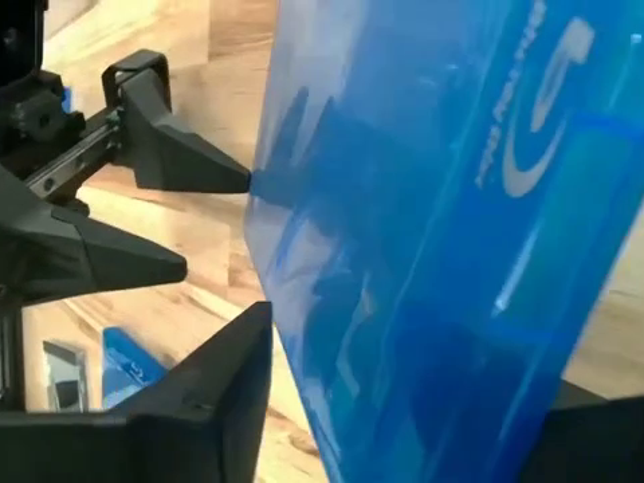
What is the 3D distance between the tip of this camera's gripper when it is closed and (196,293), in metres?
0.178

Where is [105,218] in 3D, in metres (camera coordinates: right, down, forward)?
(-0.186, -0.020, 0.360)

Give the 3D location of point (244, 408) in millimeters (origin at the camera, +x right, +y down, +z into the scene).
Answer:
(-13, 28, 71)

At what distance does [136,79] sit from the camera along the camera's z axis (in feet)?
0.714

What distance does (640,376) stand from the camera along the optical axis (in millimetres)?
117

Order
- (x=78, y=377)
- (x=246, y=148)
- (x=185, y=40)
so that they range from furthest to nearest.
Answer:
(x=78, y=377), (x=185, y=40), (x=246, y=148)

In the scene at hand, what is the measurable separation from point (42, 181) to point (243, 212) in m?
0.094

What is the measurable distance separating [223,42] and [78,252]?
0.137 m

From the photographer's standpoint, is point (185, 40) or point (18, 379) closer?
point (185, 40)

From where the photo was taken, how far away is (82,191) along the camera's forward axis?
39.4 cm

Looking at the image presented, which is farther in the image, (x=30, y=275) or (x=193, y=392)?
(x=30, y=275)

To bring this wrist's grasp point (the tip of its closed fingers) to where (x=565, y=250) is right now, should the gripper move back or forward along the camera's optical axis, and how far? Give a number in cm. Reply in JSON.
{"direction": "back", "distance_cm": 5.8}

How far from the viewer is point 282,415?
0.216 metres

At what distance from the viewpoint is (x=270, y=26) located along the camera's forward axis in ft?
0.668

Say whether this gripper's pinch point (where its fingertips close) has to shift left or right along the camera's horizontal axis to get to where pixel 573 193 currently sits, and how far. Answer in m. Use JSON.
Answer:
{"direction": "right", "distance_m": 0.025}

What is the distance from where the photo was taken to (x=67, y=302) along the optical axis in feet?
1.474

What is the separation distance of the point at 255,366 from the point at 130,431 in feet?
0.151

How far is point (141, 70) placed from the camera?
0.222 meters

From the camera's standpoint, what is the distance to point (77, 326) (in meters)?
0.434

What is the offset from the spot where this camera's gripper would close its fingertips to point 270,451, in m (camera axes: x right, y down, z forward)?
(-0.031, 0.091, 0.115)

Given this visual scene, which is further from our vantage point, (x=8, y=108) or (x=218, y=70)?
(x=218, y=70)

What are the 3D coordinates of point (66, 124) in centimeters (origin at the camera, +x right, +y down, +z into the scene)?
(-12.3, -5.6, 20.1)

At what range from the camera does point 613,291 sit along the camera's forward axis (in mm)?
120

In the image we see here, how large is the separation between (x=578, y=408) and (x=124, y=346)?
345 mm

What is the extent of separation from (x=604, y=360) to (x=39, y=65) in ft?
0.753

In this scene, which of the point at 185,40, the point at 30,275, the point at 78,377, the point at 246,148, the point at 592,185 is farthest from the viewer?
the point at 78,377

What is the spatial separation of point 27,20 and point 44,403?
1.784 feet
